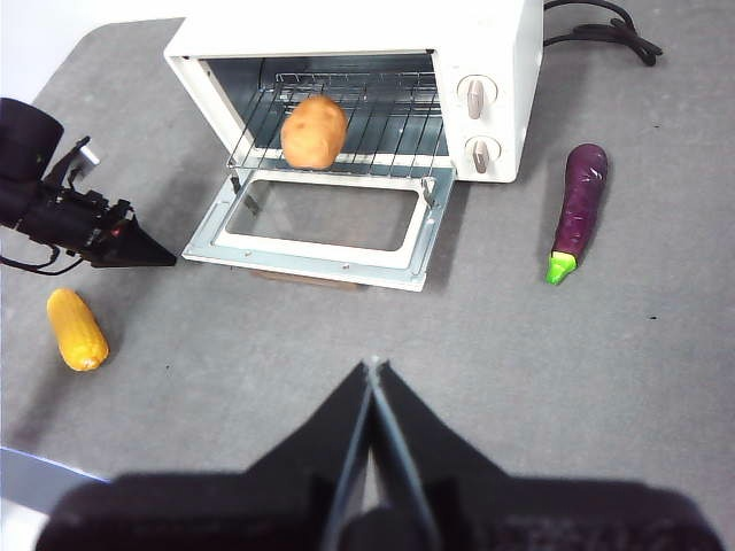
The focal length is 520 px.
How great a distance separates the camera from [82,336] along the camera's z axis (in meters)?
0.590

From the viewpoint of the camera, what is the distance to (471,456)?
86 millimetres

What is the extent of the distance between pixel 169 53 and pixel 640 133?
0.527 meters

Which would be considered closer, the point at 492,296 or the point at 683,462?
the point at 683,462

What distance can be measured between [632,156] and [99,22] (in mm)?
1025

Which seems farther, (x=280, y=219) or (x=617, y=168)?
(x=280, y=219)

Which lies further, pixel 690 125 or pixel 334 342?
pixel 690 125

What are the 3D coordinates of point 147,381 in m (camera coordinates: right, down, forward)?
(-0.257, 0.121, 0.582)

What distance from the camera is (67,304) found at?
62.4cm

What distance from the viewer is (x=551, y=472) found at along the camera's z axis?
0.443 m

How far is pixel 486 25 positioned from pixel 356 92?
10.30 inches

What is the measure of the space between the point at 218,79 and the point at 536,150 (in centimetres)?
37.9

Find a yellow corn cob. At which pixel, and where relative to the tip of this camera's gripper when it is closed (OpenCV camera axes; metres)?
(76, 328), offset (-0.345, 0.037, 0.463)

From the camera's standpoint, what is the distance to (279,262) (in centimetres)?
56.3

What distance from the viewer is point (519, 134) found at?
1.797ft

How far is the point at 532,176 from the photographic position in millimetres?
607

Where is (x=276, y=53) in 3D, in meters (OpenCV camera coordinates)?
(-0.097, -0.213, 0.500)

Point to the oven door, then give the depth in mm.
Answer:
[316,225], 647 mm

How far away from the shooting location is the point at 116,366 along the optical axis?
0.602 meters
